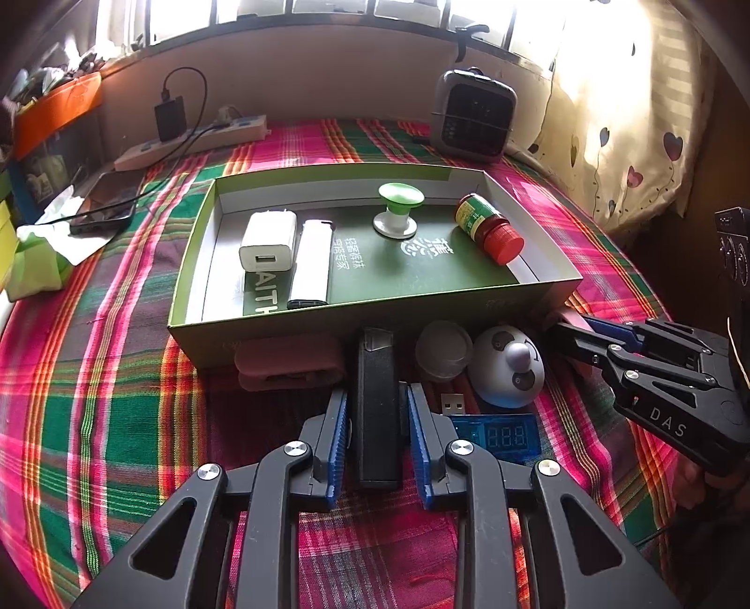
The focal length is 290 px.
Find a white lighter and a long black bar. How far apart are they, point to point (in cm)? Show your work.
White lighter: at (312, 263), depth ~ 16.6 cm
Long black bar: at (378, 408), depth ~ 10.2 cm
Gap across the image ~ 7.6 cm
Depth gap = 16.6 - 10.2 = 6.4 cm
Total distance = sqrt(gap across the image**2 + depth gap**2) = sqrt(7.6**2 + 6.4**2) = 9.9 cm
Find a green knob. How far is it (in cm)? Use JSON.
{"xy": [399, 209], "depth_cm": 19.2}
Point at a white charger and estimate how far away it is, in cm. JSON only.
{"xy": [270, 241], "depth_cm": 15.8}
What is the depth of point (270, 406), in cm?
12.3
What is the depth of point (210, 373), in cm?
12.6
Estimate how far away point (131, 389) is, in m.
0.112
